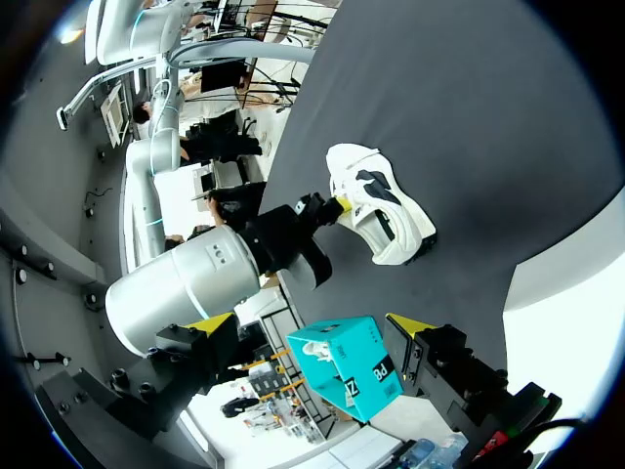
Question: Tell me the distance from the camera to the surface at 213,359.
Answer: 2.8 inches, roughly.

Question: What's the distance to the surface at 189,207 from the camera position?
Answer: About 129.5 inches.

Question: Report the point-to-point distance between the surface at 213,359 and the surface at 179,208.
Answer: It's about 156.3 inches.

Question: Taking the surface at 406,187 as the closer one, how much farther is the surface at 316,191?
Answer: That's about 10.1 inches.

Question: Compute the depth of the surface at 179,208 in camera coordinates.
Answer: Close to 125.9 inches.

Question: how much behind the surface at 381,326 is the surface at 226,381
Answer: 44.9 inches, approximately.

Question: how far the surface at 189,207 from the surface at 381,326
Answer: About 148.6 inches, straight-line.

